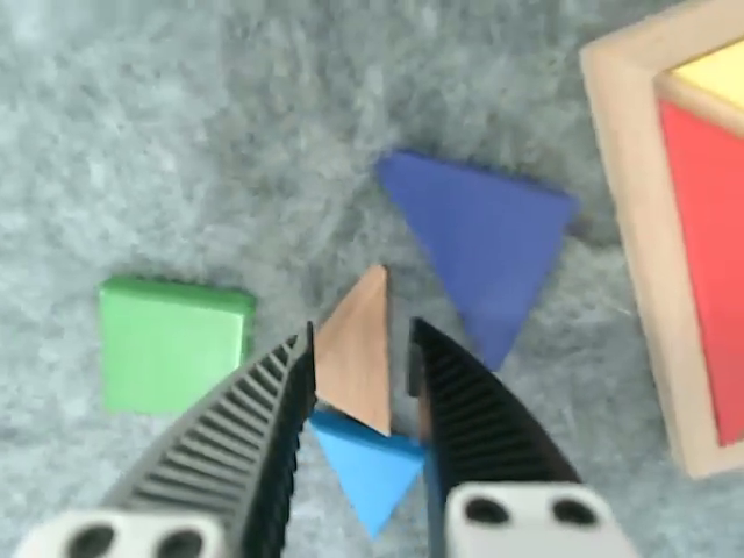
[request] Tell me how far into the scene the light blue triangle at pixel (370, 469) sits, measured from the camera.
[1] 5 in
[2] 3 in
[3] 22 in
[4] 11 in
[reply] [1]
[request] Test: the green square width greater than 0.68 in?
[1] No
[2] Yes
[reply] [2]
[request] Tell me how far into the scene the green square sits, measured from the camera.
[1] 9 in
[2] 5 in
[reply] [2]
[request] At what distance from the camera does the dark blue triangle at pixel (483, 238) appear?
[1] 6 in
[2] 4 in
[reply] [2]
